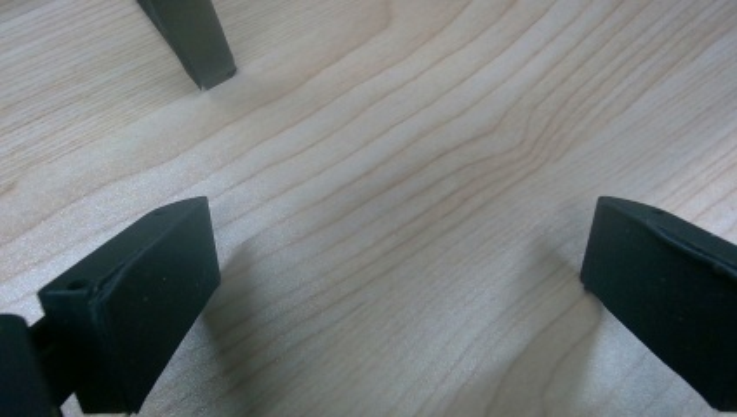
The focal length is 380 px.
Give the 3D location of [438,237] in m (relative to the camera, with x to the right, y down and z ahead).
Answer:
(0.021, 0.008, 0.114)

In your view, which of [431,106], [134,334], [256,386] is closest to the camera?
[134,334]

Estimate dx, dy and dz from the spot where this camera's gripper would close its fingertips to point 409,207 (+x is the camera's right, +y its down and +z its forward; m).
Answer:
(0.003, -0.002, 0.006)

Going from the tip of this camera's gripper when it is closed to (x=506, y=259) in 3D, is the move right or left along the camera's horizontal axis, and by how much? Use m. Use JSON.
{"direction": "right", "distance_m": 0.031}

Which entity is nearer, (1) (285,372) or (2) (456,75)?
(1) (285,372)

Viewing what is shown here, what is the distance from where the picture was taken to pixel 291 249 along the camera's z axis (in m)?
0.112

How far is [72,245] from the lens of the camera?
11.2cm

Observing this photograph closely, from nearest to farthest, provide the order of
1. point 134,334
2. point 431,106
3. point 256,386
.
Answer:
point 134,334
point 256,386
point 431,106

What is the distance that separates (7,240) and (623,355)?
0.587 ft

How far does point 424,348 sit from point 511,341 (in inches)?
0.93

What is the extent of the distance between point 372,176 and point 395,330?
0.048 metres

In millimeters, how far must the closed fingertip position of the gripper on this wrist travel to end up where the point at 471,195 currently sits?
25

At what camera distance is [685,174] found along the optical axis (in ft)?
0.407

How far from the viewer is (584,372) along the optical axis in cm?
9.8

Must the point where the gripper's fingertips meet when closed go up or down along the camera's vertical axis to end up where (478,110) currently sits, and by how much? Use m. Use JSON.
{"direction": "up", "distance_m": 0.037}

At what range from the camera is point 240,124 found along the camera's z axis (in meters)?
0.131

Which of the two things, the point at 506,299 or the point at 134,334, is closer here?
the point at 134,334

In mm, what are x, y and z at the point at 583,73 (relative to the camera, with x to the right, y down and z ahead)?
(82, -52, 143)

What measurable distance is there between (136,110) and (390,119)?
90mm

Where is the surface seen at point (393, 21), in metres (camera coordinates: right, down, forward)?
(0.010, -0.077, 0.154)

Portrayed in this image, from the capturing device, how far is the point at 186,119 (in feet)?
0.432

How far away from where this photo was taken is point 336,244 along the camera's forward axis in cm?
11.3

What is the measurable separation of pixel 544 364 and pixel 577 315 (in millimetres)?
17

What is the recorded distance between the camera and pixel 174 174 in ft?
0.401

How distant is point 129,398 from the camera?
0.061m

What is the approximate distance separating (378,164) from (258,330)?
62 millimetres
